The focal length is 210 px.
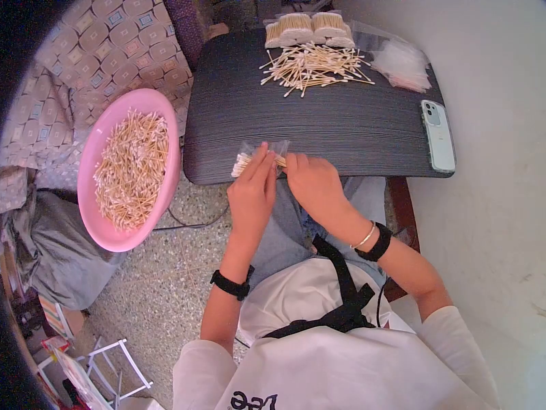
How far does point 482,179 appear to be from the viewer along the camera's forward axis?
0.938ft

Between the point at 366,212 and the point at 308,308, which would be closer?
the point at 308,308

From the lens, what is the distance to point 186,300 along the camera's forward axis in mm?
850

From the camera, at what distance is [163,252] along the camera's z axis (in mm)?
873

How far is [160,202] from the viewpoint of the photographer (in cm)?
33.0

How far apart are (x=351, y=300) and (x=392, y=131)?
1.104ft

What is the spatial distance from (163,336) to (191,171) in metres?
1.00

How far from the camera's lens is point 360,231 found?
27.0cm

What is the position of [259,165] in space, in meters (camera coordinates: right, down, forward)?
(-0.020, -0.058, 0.307)

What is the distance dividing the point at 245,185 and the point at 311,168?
9.8 centimetres

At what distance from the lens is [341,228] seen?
0.917 ft

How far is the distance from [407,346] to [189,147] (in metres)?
0.48

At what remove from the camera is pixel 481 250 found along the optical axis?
1.038 feet

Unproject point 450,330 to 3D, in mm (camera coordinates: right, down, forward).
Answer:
(225, 165, 160)

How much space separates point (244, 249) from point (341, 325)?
0.688 ft

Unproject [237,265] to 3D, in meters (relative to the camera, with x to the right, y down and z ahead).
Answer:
(-0.057, 0.092, 0.314)

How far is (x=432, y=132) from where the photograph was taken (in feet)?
1.07

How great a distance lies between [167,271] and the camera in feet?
2.84

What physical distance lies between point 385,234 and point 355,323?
0.17 metres
